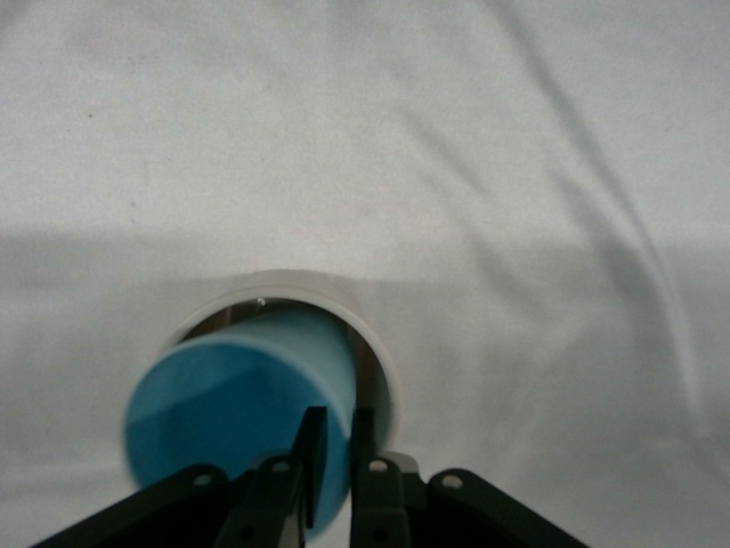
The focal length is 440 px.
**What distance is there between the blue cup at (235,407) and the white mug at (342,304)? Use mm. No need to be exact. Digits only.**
78

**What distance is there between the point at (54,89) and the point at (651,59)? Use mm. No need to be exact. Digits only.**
316

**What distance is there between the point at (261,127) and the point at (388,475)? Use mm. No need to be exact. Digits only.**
182

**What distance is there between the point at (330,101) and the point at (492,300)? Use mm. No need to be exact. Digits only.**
141

